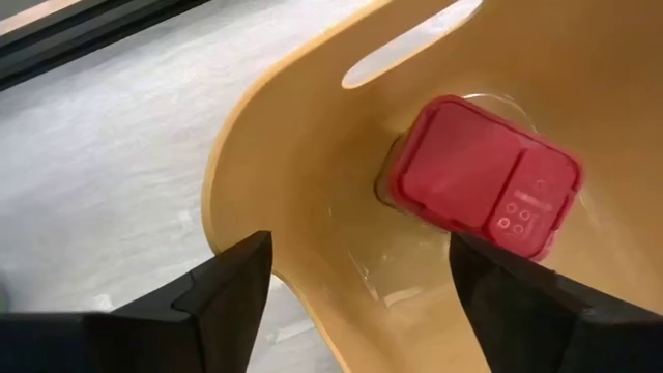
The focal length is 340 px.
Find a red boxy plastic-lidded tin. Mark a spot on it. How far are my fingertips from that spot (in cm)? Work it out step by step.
Where the fingertips would meet: at (365, 248), depth: about 11.0 cm
Red boxy plastic-lidded tin: at (487, 181), depth: about 12.5 cm
Forward = object depth - fingertip depth = 12.5 - 11.0 = 1.5 cm
Right of the fingertips: about 4.7 cm
Down from the fingertips: about -2.2 cm
Straight-line distance = sqrt(forward^2 + right^2 + down^2) = sqrt(1.5^2 + 4.7^2 + (-2.2)^2) = 5.4 cm
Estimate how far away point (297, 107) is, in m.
0.12
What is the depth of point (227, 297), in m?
0.07
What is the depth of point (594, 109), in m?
0.16
